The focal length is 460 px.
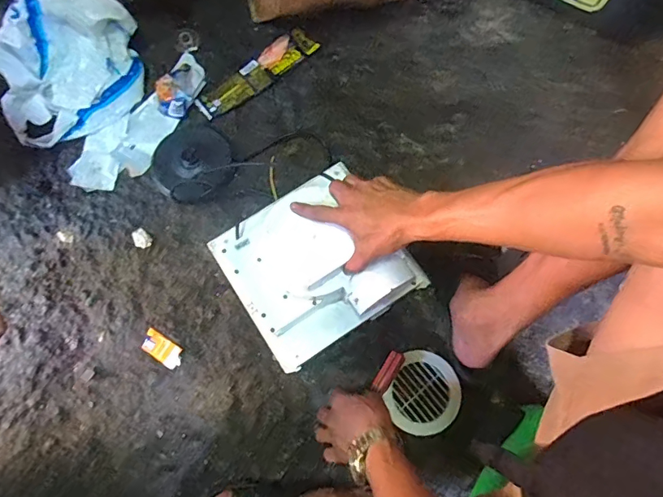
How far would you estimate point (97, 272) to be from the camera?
769 mm

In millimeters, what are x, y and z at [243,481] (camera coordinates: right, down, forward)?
(-127, 332, 658)

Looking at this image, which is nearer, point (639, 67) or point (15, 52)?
point (15, 52)

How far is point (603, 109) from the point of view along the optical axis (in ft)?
2.930

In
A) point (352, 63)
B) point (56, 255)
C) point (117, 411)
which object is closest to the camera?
point (117, 411)

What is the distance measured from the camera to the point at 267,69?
888mm

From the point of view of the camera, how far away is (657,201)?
337 mm

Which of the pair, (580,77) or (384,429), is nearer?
(384,429)

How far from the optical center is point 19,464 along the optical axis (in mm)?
668

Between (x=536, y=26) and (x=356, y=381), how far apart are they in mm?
809

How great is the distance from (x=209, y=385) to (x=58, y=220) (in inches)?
15.83

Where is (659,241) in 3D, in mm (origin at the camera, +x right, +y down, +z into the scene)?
(246, -6, 353)

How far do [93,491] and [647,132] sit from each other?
32.40 inches

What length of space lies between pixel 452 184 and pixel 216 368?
51.2 cm

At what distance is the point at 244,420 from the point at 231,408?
1.06 inches

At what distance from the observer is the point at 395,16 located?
0.925m

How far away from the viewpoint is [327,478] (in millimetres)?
678

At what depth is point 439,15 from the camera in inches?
37.21

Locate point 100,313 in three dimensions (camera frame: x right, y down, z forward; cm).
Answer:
(-38.4, 10.8, 74.6)

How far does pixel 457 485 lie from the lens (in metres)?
0.677

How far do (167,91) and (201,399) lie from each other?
0.543 m

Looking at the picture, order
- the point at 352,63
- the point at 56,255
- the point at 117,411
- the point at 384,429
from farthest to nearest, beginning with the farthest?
the point at 352,63 → the point at 56,255 → the point at 117,411 → the point at 384,429
